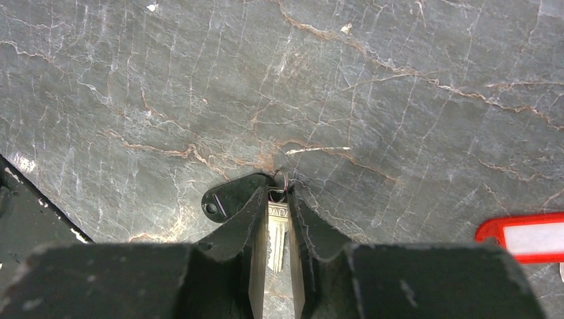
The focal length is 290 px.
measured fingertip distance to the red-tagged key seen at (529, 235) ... 116mm
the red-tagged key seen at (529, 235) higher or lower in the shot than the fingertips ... lower
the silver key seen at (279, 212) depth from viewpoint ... 161mm
